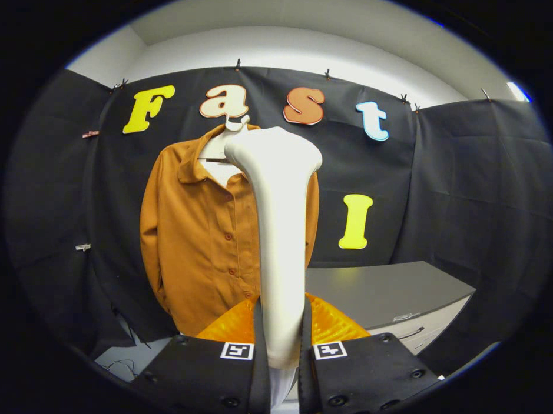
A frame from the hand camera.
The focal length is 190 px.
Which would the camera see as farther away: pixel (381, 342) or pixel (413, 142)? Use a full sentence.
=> Seen from the camera, of pixel (381, 342) and pixel (413, 142) the further one is pixel (413, 142).
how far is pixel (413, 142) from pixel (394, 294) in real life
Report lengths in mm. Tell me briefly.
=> Straight-line distance, pixel (394, 294) to pixel (413, 142): 997 mm.
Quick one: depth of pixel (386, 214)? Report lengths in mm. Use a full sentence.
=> In this image, the depth of pixel (386, 214) is roughly 911 mm.
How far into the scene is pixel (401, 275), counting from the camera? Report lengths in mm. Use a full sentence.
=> In this image, the depth of pixel (401, 275) is roughly 473 mm.
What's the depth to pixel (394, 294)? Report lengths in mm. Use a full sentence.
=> Pixel (394, 294) has a depth from the camera of 377 mm.
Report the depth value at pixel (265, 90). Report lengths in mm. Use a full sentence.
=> The depth of pixel (265, 90) is 800 mm.
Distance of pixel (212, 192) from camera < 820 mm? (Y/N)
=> Y.
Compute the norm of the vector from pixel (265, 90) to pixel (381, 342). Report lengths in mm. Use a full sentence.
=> Pixel (265, 90) and pixel (381, 342) are 1059 mm apart.
